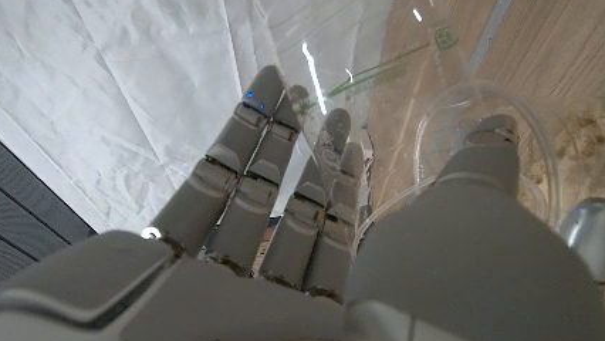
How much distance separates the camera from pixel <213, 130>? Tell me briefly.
The depth of pixel <213, 130> is 75.2 cm.
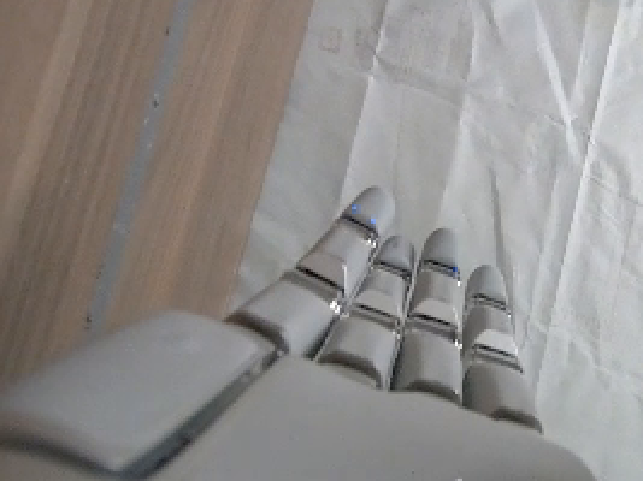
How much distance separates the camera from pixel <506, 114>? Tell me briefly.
The depth of pixel <506, 114> is 54.7 cm.
